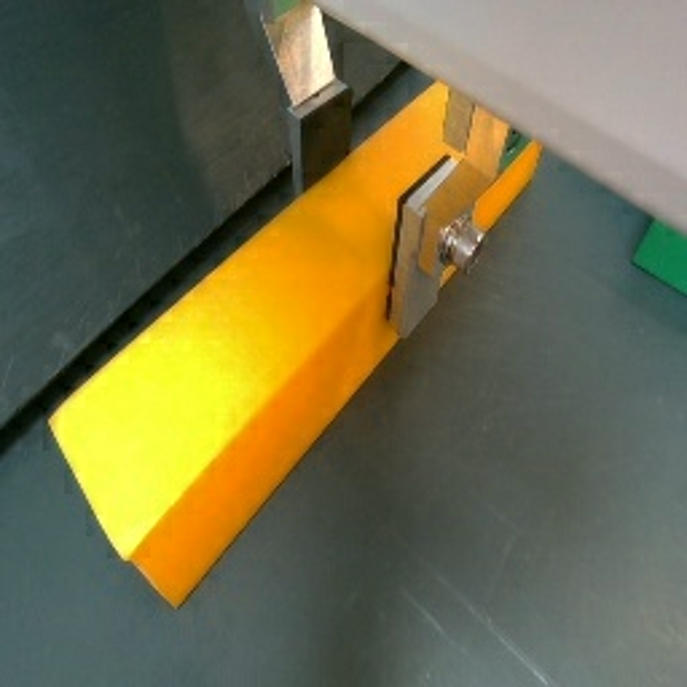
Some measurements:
<question>Work out how far the spot at pixel x=607, y=387 is from the camera's viewpoint. Reply in plain English.</question>
<answer>Estimated at 14.7 cm.</answer>
<question>Work out how far the spot at pixel x=575, y=387 is from the camera's viewpoint. Reply in plain English.</question>
<answer>Estimated at 14.7 cm.</answer>
<question>Work out how far the spot at pixel x=438, y=395 is from the camera's viewpoint. Reply in plain English.</question>
<answer>Estimated at 14.7 cm.</answer>
<question>Work out how far the spot at pixel x=159, y=89 is from the camera's viewpoint. Reply in plain English.</question>
<answer>Estimated at 16.5 cm.</answer>
